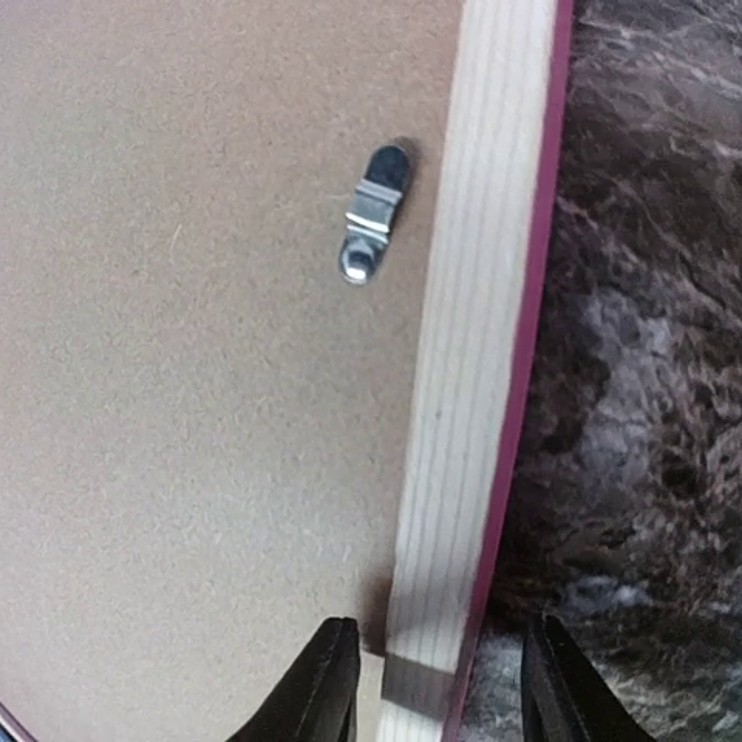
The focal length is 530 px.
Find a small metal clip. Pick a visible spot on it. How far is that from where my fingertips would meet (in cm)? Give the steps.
Where the fingertips would meet: pixel (440, 640), depth ≈ 9.4 cm
Small metal clip: pixel (382, 186), depth ≈ 8.8 cm
Forward = object depth - fingertip depth = 8.8 - 9.4 = -0.6 cm
Right of the fingertips ≈ -1.0 cm
Down from the fingertips ≈ -8.4 cm
Total distance = sqrt(forward^2 + right^2 + down^2) = sqrt((-0.6)^2 + (-1.0)^2 + (-8.4)^2) = 8.5 cm
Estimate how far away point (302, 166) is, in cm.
9.5
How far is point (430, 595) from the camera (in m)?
0.100
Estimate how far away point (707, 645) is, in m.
0.088
